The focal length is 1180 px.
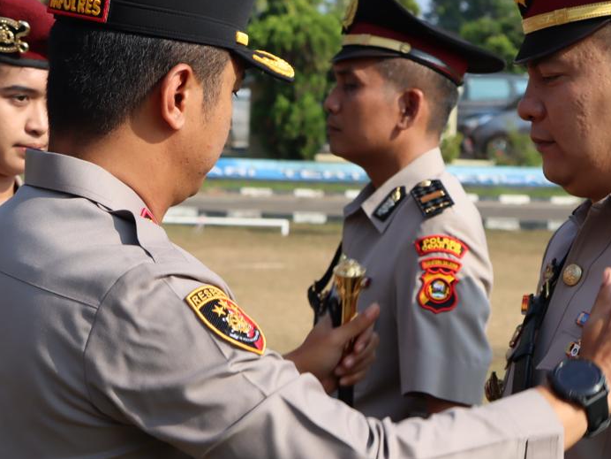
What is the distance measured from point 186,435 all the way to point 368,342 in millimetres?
969

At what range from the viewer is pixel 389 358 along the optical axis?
3.45 metres

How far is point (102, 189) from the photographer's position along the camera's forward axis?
82.5 inches

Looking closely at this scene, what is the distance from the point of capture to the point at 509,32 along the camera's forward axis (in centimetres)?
4285

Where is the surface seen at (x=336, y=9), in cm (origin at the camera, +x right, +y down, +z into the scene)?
(110, -768, 4121)

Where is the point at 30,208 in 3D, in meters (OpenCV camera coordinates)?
(-0.48, -0.04, 2.12)

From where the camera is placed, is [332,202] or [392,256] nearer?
[392,256]

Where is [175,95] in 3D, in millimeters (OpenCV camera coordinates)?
(-231, -238, 2133)

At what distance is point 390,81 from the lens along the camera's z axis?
4023 millimetres

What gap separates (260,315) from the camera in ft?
36.2

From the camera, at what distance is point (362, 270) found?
294 centimetres

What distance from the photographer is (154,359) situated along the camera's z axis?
1.84 meters

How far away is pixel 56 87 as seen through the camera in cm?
216

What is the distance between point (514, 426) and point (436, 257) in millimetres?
1550

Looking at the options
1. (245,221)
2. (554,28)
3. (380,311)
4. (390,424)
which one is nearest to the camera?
(390,424)

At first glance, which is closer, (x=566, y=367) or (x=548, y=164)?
(x=566, y=367)

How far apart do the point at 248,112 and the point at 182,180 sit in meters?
30.5

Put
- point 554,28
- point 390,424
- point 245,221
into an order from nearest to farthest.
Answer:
point 390,424, point 554,28, point 245,221

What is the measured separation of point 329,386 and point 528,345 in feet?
1.68

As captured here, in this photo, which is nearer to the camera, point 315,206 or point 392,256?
point 392,256

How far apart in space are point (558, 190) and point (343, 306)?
21229mm

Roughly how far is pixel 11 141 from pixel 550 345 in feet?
5.56

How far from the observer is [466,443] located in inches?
73.9
